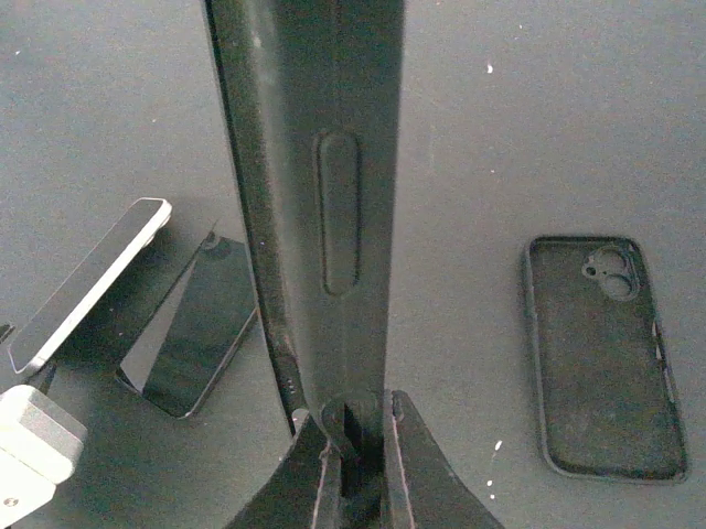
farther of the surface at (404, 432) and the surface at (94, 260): the surface at (94, 260)
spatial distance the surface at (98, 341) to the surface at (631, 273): 37.1 centimeters
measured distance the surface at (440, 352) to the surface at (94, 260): 27.2 centimeters
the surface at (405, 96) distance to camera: 37.6 centimeters
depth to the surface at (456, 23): 40.7 centimeters
